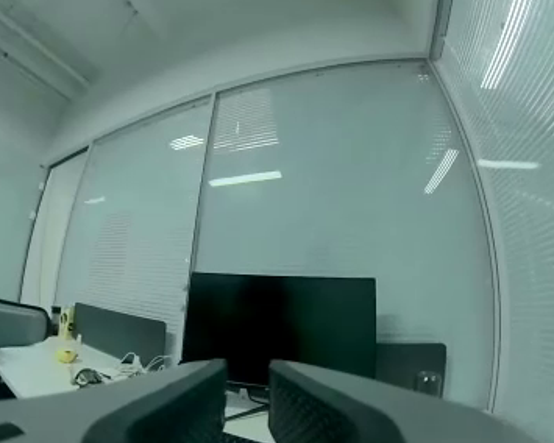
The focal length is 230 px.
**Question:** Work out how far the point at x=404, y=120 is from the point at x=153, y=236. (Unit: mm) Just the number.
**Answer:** 1363

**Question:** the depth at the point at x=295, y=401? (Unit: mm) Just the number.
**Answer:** 86

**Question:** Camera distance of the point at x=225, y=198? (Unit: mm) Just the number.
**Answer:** 1110

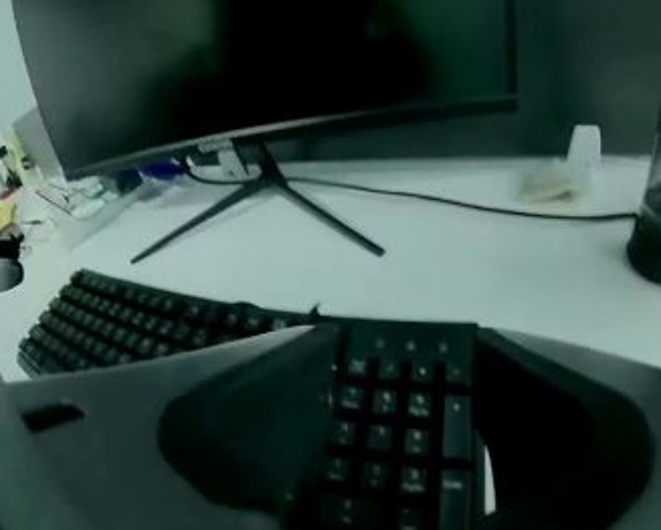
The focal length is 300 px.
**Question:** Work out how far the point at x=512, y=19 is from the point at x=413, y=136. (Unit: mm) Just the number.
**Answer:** 203

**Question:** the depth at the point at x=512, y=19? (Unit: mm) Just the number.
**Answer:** 167

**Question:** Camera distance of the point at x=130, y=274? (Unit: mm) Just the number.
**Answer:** 381

